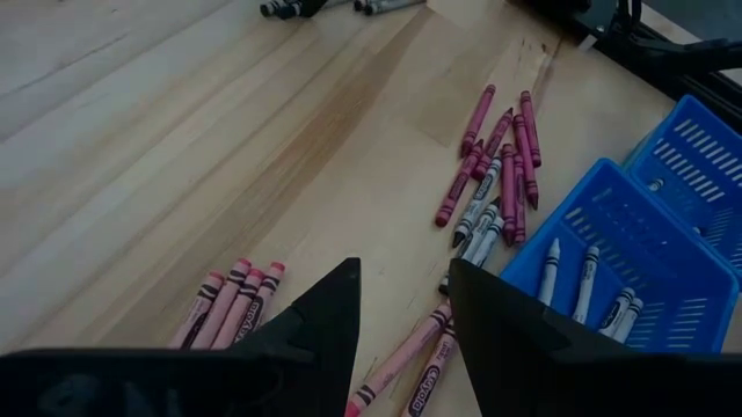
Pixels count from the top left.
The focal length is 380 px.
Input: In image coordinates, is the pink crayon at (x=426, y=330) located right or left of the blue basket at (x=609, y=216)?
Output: Left.
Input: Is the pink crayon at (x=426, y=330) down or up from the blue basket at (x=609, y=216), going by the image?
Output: Down.
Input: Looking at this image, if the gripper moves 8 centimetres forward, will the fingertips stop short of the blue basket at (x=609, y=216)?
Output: Yes.
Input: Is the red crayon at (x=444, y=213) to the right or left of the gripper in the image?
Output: Right.
